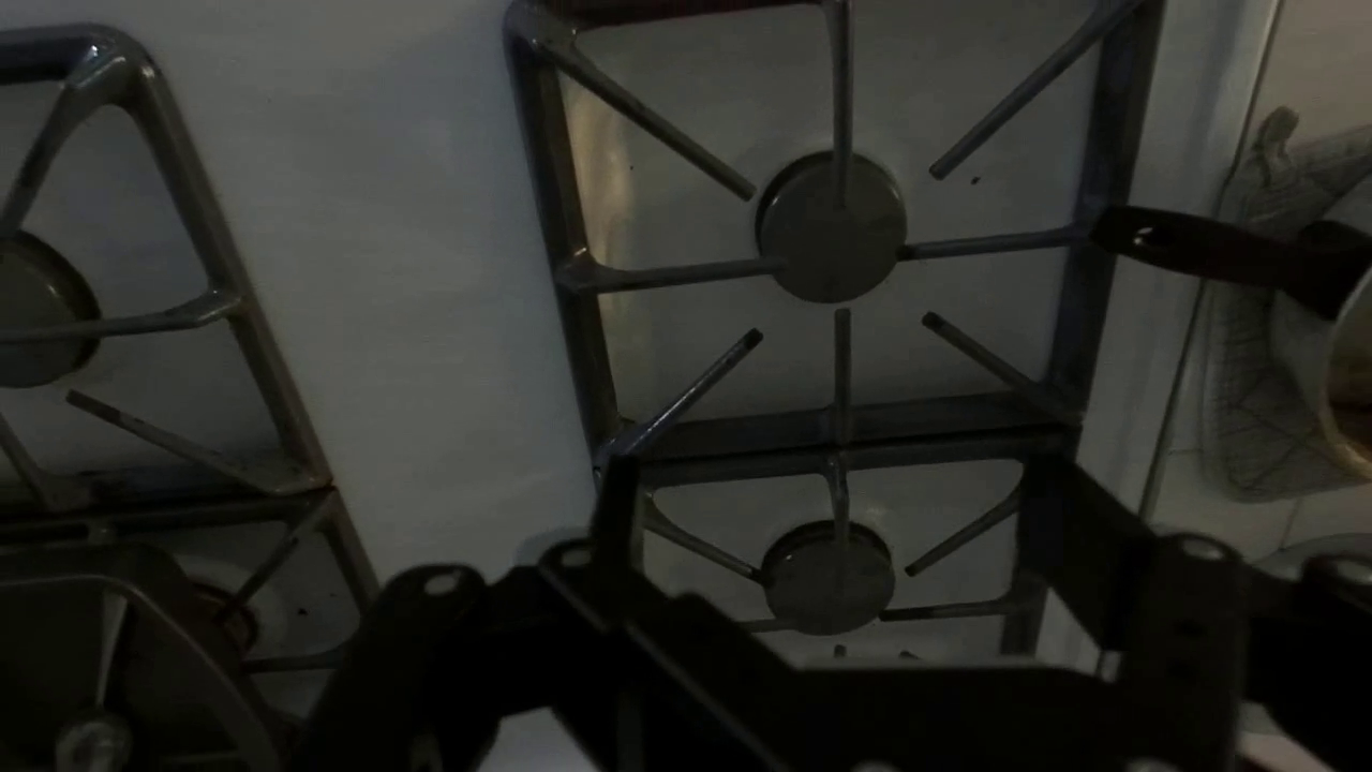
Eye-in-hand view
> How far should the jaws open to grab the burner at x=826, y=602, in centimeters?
7.6
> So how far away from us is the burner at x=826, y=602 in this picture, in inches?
19.0
